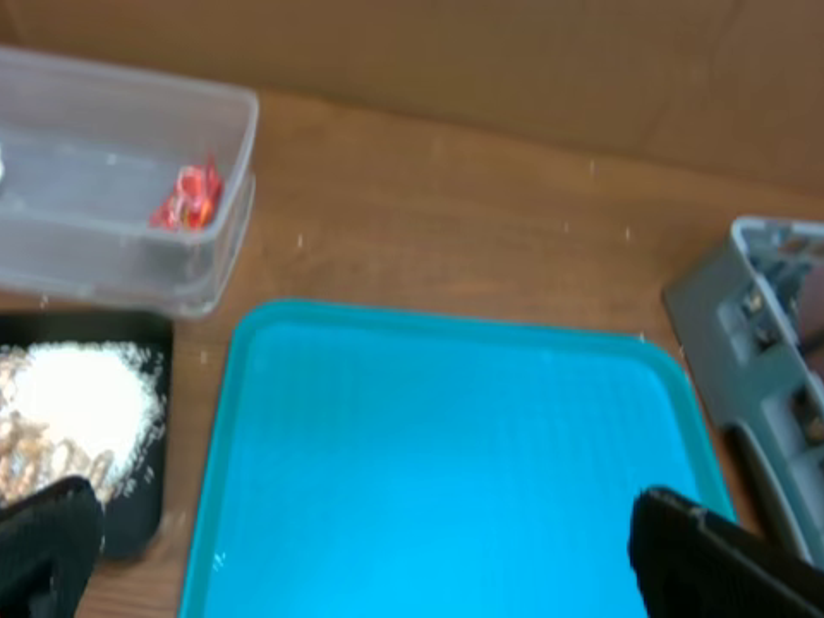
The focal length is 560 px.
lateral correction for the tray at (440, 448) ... right
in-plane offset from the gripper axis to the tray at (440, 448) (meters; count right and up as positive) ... 0.06, -0.23
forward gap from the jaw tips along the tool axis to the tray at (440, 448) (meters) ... 0.29
